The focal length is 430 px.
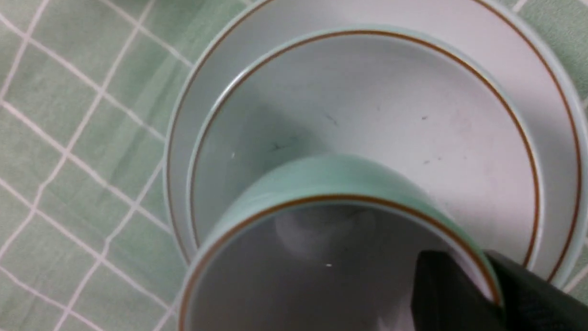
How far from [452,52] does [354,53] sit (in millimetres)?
34

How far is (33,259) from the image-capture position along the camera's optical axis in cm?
24.5

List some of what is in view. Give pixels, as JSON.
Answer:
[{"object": "cup", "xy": [320, 183]}]

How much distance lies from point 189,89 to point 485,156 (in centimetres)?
12.7

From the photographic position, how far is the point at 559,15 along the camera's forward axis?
7.08 inches

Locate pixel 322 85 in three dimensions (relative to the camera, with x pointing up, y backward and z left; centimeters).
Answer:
(3.2, -17.6, -1.2)

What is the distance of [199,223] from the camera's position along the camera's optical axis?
17.2cm

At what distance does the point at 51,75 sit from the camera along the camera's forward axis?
22.8cm

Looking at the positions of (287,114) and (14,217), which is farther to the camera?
(14,217)

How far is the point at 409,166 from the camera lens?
0.186m

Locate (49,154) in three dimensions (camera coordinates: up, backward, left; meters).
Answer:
(0.006, -0.235, 0.130)

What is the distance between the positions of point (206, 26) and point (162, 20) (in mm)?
22

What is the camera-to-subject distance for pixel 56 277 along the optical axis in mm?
244

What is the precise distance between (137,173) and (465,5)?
17.1cm

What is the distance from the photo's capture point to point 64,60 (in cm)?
22.6

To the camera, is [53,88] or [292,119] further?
[53,88]

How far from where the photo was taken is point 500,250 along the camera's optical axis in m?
0.183

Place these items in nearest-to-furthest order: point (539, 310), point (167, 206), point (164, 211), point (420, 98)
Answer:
point (539, 310), point (420, 98), point (167, 206), point (164, 211)
